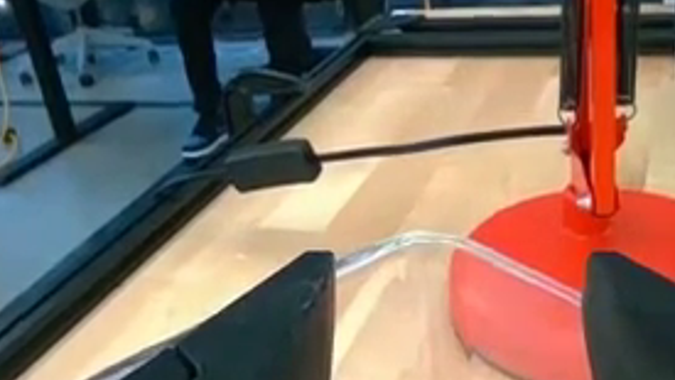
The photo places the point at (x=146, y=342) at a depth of 1.4 feet.
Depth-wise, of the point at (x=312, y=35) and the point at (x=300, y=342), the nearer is the point at (x=300, y=342).
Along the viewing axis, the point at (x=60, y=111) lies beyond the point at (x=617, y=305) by 10.1 feet.
